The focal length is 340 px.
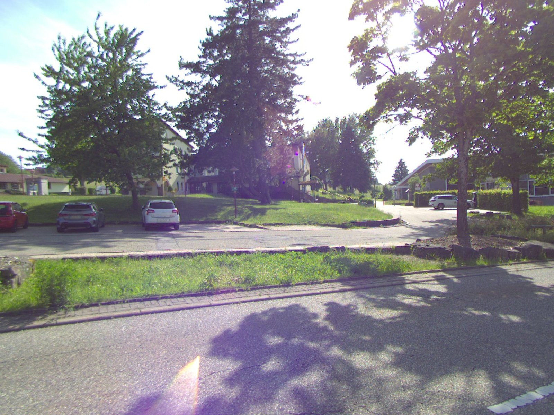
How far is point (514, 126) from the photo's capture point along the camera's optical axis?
11.8m

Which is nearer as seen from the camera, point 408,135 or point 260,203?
point 408,135

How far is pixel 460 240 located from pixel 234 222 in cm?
1478

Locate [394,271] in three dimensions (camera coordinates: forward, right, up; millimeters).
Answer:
(7574, 2590, -1355)

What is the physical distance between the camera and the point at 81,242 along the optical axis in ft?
40.7

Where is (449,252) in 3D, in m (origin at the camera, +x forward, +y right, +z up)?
(9.70, 4.83, -1.23)

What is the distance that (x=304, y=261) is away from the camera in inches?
310

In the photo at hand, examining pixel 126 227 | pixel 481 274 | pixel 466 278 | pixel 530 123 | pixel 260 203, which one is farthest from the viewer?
pixel 260 203

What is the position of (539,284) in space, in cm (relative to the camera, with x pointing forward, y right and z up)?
(694, 524, -147)

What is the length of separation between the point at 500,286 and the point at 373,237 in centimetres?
839

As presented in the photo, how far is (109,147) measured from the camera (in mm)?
22107

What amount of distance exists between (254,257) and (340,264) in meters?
2.07

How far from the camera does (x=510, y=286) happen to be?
675 centimetres

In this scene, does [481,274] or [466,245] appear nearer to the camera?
[481,274]

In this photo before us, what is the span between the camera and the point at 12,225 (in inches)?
631

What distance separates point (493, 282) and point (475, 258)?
2144 mm

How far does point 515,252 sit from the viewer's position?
990 centimetres

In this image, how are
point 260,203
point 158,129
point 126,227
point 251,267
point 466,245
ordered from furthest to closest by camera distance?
point 260,203, point 158,129, point 126,227, point 466,245, point 251,267

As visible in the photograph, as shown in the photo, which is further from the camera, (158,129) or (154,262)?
(158,129)

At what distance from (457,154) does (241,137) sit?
21.9 m

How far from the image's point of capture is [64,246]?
11.4 meters

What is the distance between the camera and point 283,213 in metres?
24.3

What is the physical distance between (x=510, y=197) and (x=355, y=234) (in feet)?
60.6
